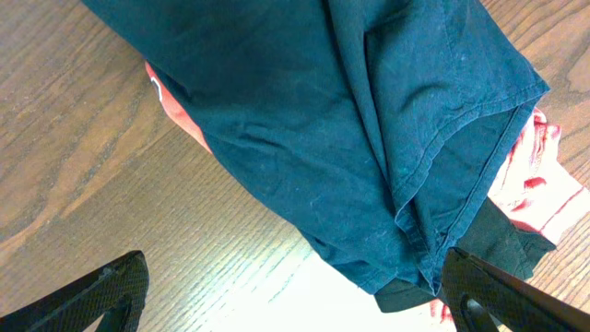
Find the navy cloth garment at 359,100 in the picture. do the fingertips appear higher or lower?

Lower.

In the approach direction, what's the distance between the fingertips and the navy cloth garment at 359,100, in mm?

About 143 millimeters.

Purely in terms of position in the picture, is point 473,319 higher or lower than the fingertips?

Lower.

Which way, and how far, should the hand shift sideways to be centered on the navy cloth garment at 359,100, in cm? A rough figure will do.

Right: 5 centimeters.

